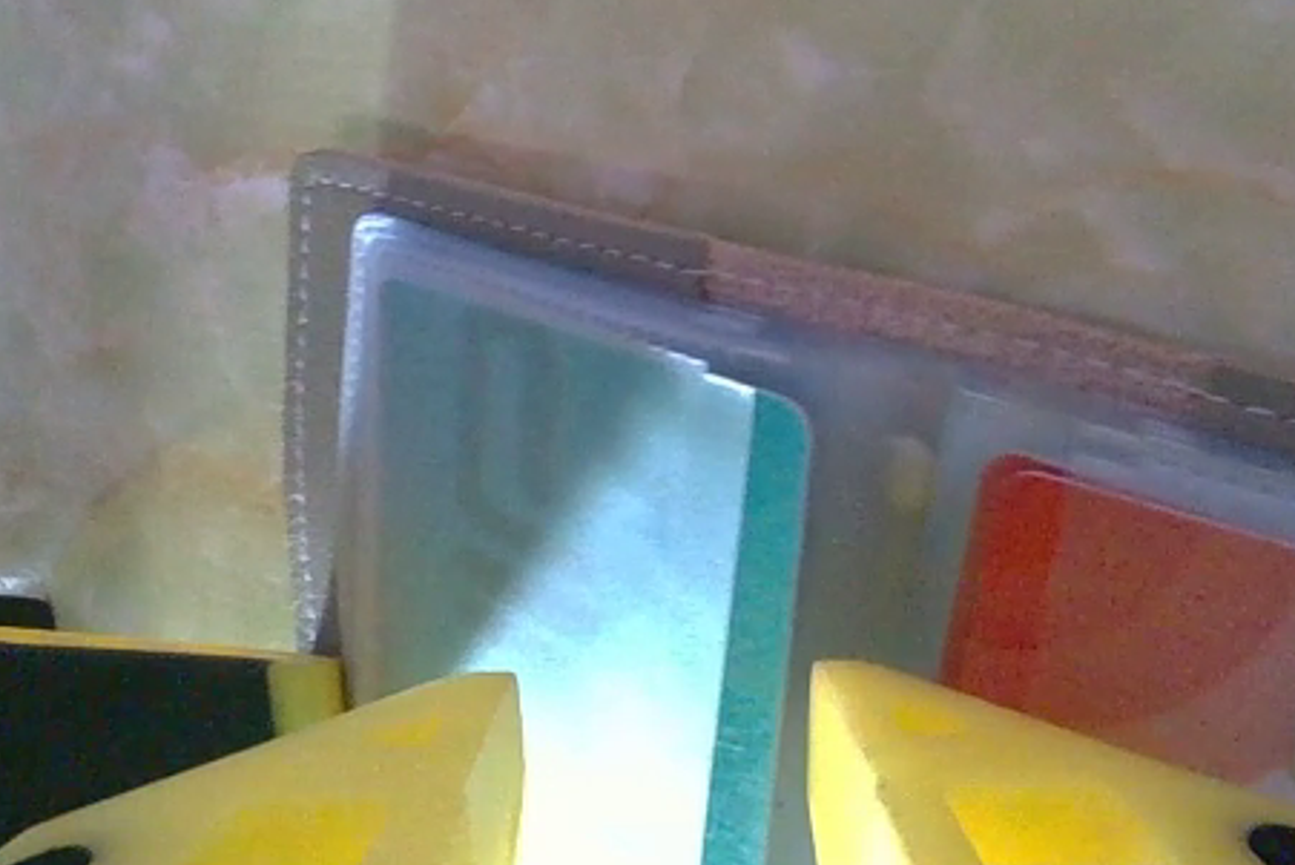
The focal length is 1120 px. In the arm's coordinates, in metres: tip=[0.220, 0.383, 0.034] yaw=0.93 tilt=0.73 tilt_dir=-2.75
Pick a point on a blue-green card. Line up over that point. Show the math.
Blue-green card: pixel (581, 570)
Spot straight below the gripper: (762, 660)
Offset right in the picture ≈ -0.021 m
Offset up in the picture ≈ 0.004 m
Picture right, in the arm's axes = (cos(yaw), sin(yaw)) = (cos(0.93), sin(0.93)) = (0.598, 0.802)
Picture up, in the arm's axes = (-sin(yaw), cos(yaw)) = (-0.802, 0.598)
Move = offset right × picture right + offset up × picture up = -0.021 × (0.598, 0.802) + 0.004 × (-0.802, 0.598) = (-0.016, -0.014) m
Target = tip + move = (0.220, 0.383) + (-0.016, -0.014) = (0.204, 0.369) m
Length of the move = √((-0.016)² + (-0.014)²) = 0.021 m
Lined up before moving (within 0.02 m)? 0.021 ≥ 0.02, so no
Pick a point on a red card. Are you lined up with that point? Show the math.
Red card: pixel (1127, 599)
Spot straight below the gripper: (762, 660)
Offset right in the picture ≈ 0.033 m
Offset up in the picture ≈ 0.013 m
Picture right, in the arm's axes = (cos(yaw), sin(yaw)) = (cos(0.93), sin(0.93)) = (0.598, 0.802)
Picture up, in the arm's axes = (-sin(yaw), cos(yaw)) = (-0.802, 0.598)
Move = offset right × picture right + offset up × picture up = 0.033 × (0.598, 0.802) + 0.013 × (-0.802, 0.598) = (0.009, 0.034) m
Target = tip + move = (0.220, 0.383) + (0.009, 0.034) = (0.229, 0.417) m
Length of the move = √(0.009² + 0.034²) = 0.035 m
Lined up (within 0.02 m)? 0.035 ≥ 0.02, so no
